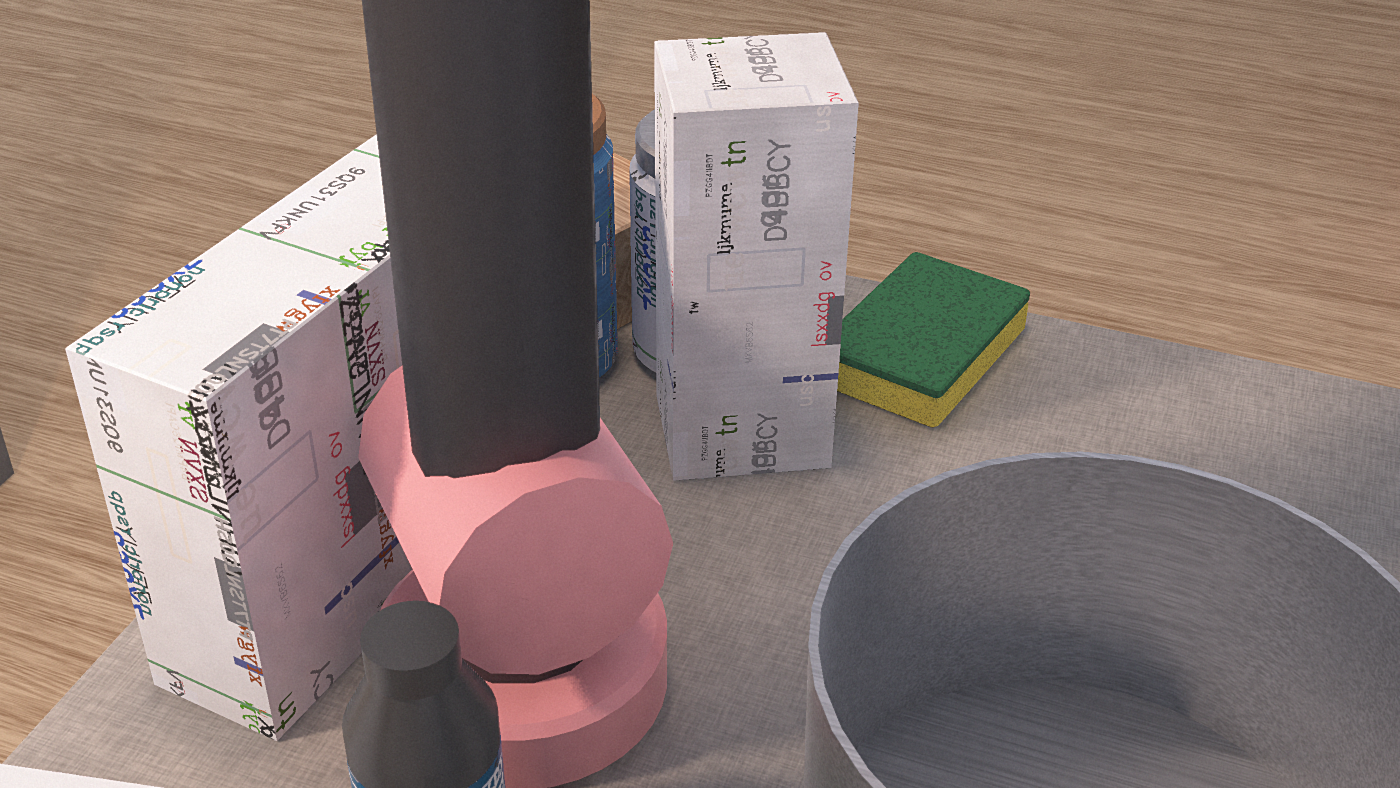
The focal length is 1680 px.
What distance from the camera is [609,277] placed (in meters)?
0.792

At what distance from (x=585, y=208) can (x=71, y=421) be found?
1887 mm

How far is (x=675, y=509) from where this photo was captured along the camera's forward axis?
0.746 m

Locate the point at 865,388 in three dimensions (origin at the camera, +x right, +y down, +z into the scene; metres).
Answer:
(0.079, -0.003, 0.804)

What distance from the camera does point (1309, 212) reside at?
8.845ft

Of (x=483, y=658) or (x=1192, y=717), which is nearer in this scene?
(x=483, y=658)

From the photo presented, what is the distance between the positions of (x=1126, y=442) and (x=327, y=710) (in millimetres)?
385

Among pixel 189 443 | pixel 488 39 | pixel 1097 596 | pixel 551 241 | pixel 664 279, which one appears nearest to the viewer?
pixel 488 39

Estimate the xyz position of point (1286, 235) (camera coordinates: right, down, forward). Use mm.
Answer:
(923, -249, 2638)

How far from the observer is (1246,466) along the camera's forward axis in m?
0.775

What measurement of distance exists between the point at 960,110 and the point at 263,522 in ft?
8.260

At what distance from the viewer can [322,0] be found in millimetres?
3312

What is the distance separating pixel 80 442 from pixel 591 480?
1.813 meters

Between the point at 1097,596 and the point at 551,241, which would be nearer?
the point at 551,241

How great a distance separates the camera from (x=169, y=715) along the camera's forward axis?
64.6 cm

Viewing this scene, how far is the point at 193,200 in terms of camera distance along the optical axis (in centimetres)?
268.9

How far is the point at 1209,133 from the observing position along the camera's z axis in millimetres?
2907
